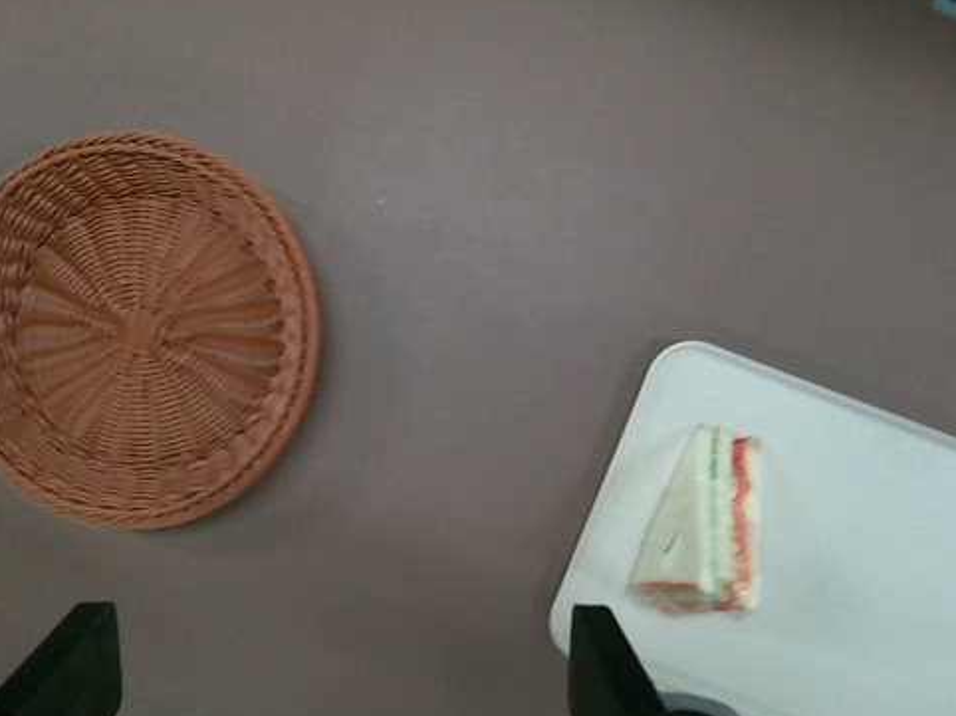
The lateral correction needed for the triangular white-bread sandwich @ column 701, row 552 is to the right.
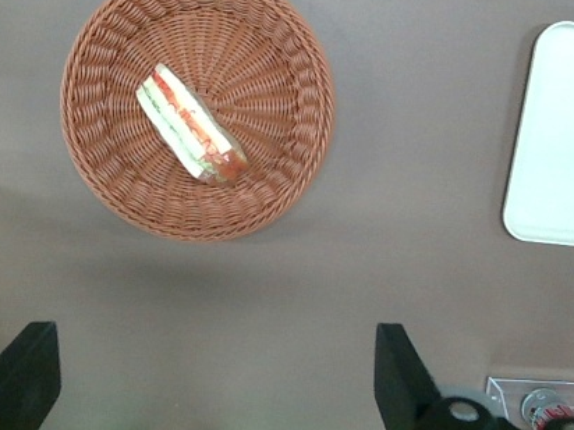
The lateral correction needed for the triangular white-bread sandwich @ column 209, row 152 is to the left.
